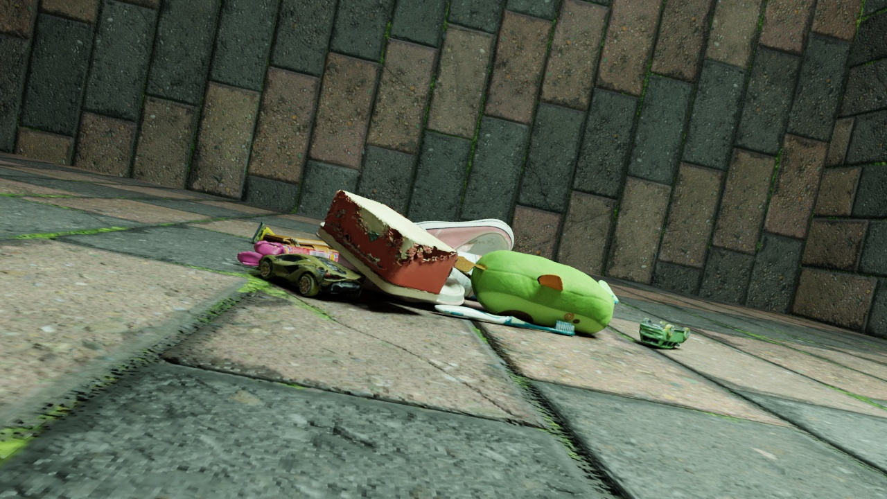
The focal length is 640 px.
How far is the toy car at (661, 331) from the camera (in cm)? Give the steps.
Edges: (639, 324), (689, 337)
Physical size across the view ≈ 7.1 cm
Size in pixels = √((689 − 639)² + (337 − 324)²) = 52 px
Distance from the camera = focal length × physical size ÷ size in pixels = 640 × 7.1 ÷ 52 = 87.4 cm
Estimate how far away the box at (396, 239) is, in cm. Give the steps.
Edges: (327, 211), (444, 285)
Physical size across the view ≈ 16.1 cm
Size in pixels = √((444 − 327)² + (285 − 211)²) = 138 px
Distance from the camera = focal length × physical size ÷ size in pixels = 640 × 16.1 ÷ 138 = 74.7 cm
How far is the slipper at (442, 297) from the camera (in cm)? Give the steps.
Edges: (319, 237), (464, 292)
Physical size across the view ≈ 20.9 cm
Size in pixels = √((464 − 319)² + (292 − 237)²) = 155 px
Distance from the camera = focal length × physical size ÷ size in pixels = 640 × 20.9 ÷ 155 = 86.3 cm
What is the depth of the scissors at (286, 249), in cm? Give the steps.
Edges: (236, 257), (338, 252)
Physical size across the view ≈ 12.9 cm
Size in pixels = √((338 − 236)² + (257 − 252)²) = 102 px
Distance from the camera = focal length × physical size ÷ size in pixels = 640 × 12.9 ÷ 102 = 80.9 cm
